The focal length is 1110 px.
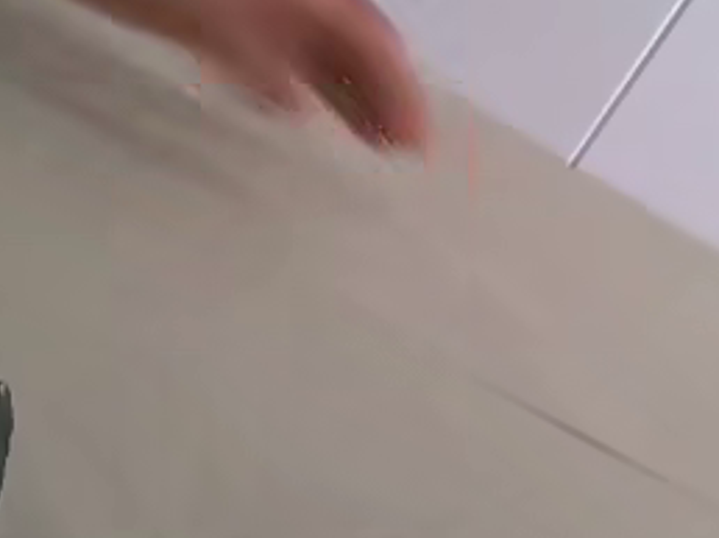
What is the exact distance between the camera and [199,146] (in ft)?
1.399

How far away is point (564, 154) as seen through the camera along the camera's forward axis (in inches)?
29.04

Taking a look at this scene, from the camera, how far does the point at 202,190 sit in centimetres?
39.6

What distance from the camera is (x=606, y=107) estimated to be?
28.47 inches

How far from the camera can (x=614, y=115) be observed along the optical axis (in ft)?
2.378

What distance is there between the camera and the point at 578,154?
2.418 ft

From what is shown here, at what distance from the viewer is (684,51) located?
27.70 inches

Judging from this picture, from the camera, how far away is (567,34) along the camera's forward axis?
2.319 ft

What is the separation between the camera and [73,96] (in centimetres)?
40.4
